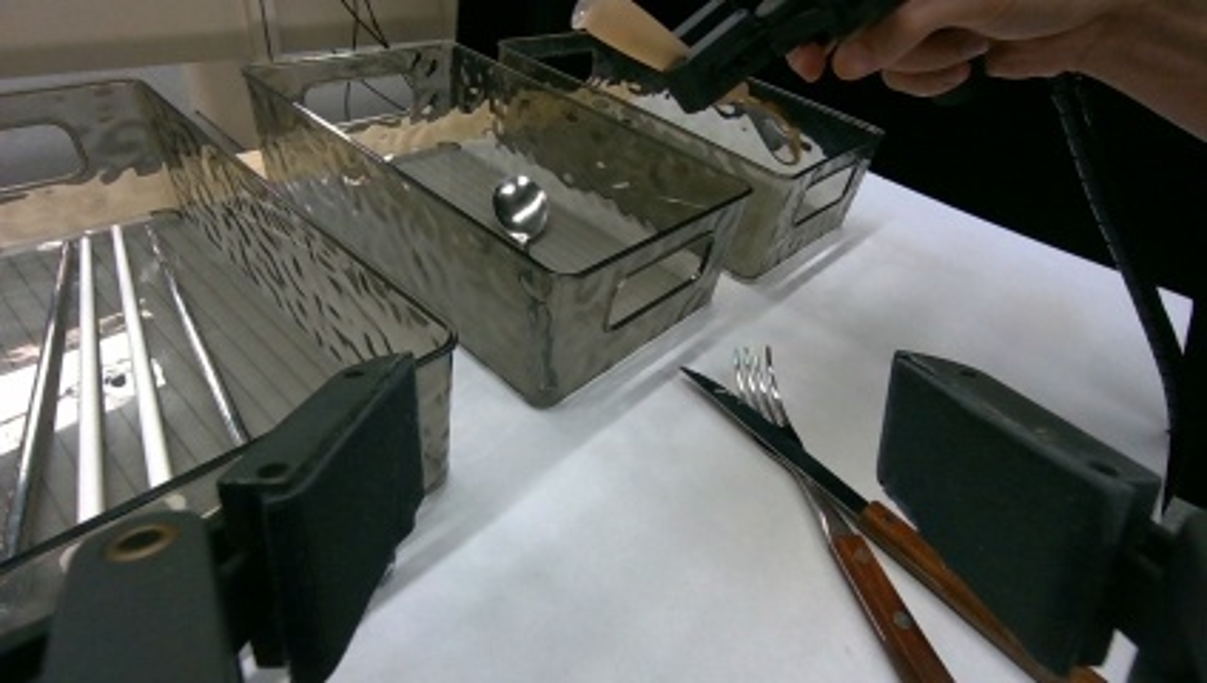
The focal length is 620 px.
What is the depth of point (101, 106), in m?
0.309
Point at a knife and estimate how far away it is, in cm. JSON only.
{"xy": [889, 533], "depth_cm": 25.3}
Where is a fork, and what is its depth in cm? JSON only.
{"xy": [898, 633], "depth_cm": 22.0}
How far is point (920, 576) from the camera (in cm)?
24.6
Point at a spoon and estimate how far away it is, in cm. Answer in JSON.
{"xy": [522, 203], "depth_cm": 38.8}
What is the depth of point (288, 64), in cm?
36.8
